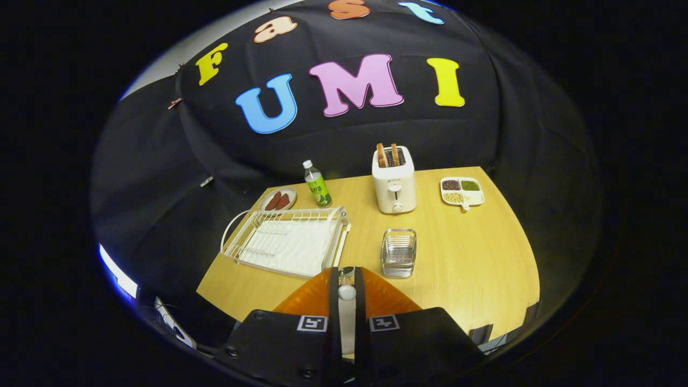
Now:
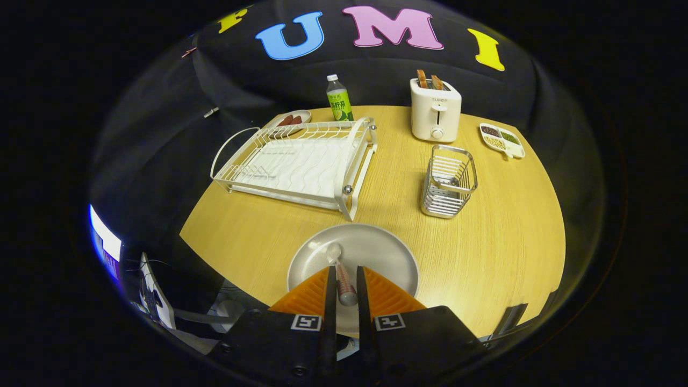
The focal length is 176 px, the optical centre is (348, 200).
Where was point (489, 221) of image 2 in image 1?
[442, 275]
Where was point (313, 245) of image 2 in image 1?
hidden
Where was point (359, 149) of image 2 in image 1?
[335, 231]
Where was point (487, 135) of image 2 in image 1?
[447, 192]
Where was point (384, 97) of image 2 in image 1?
[356, 167]
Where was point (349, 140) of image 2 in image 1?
[323, 238]
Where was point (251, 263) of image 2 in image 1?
hidden
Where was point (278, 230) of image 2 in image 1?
[283, 297]
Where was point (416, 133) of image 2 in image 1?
[381, 208]
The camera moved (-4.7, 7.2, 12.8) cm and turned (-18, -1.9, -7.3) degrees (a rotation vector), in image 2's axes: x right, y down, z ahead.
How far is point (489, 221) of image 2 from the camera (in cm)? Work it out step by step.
Same point in image 1: (442, 275)
Lens distortion: too large to triangulate
Estimated depth ≈ 24.1 cm
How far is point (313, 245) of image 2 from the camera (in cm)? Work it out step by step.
Same point in image 1: hidden, so can't triangulate
Estimated depth ≈ 26.8 cm
